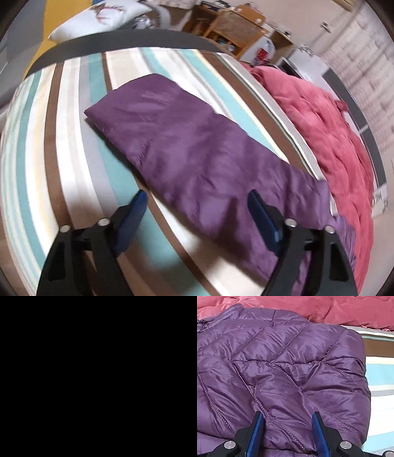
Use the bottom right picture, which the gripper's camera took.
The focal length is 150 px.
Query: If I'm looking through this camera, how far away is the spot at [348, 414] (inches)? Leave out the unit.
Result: 4.4
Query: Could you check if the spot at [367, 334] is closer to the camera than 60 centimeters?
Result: yes
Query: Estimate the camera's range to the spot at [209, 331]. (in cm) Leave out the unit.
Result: 21.2
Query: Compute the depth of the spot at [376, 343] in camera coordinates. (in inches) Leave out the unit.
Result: 9.5
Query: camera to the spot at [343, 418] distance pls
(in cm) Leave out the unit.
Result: 11.1
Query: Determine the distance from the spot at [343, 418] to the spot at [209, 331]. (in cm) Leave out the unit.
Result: 22.9
